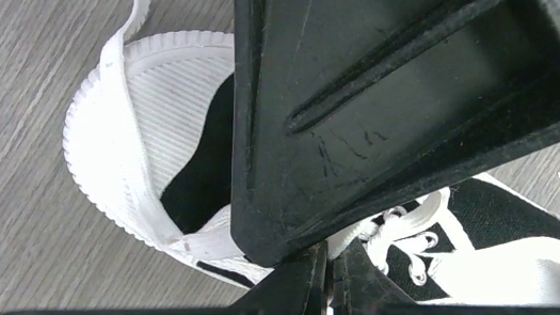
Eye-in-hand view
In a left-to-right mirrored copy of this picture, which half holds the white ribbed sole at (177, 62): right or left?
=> right
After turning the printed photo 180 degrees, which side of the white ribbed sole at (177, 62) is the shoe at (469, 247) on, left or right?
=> left
